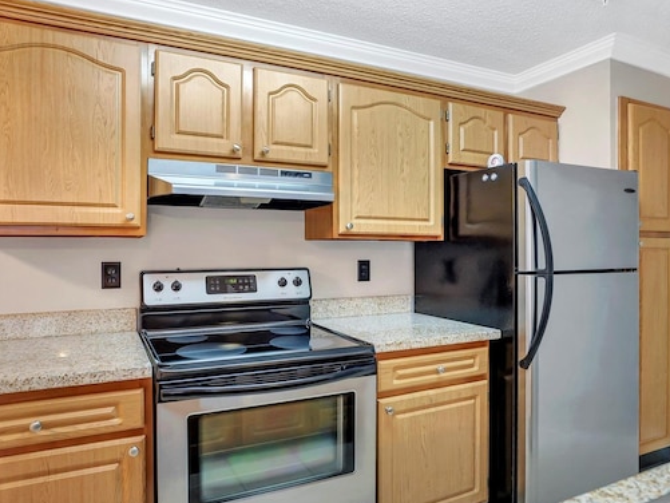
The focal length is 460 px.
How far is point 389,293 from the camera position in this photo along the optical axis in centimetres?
262

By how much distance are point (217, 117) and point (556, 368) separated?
181 cm

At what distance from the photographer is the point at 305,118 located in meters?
2.03

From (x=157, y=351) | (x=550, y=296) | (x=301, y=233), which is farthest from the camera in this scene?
(x=301, y=233)

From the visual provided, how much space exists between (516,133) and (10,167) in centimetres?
239

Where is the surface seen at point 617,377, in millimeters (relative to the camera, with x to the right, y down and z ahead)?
(1332, 599, 2209)

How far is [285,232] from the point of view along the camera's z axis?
91.9 inches

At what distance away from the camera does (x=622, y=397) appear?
223cm

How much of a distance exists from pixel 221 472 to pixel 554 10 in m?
2.45

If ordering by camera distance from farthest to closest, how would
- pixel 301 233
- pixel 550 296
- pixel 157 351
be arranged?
1. pixel 301 233
2. pixel 550 296
3. pixel 157 351

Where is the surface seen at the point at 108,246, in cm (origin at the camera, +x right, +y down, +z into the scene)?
(-99, -2, 197)

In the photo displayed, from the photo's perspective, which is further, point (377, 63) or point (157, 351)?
point (377, 63)

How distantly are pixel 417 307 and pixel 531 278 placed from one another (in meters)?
0.77

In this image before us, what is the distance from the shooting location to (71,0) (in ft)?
6.18

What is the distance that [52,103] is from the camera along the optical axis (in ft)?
5.26

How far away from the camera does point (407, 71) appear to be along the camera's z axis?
2.68 metres

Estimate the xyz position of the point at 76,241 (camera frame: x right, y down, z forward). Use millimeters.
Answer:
(-1096, -42, 1910)

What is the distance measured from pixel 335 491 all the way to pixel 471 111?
6.34 feet

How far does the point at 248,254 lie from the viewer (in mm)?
2248

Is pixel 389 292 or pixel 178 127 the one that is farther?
pixel 389 292

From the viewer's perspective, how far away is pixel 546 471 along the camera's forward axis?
2.02m

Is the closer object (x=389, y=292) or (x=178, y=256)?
(x=178, y=256)

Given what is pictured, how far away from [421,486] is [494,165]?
5.02ft
